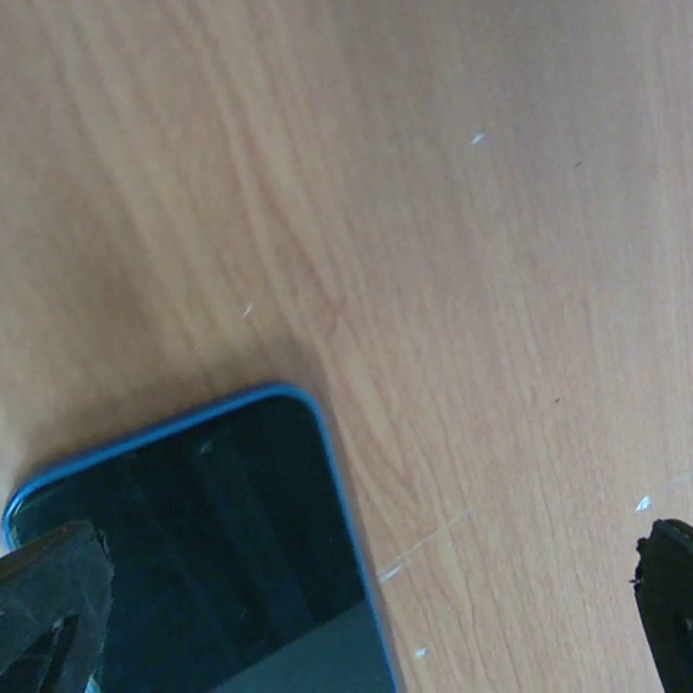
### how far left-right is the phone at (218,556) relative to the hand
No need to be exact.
left 4 cm

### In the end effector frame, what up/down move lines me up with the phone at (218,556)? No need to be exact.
down 3 cm

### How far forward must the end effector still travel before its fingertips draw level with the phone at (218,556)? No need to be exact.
3 cm

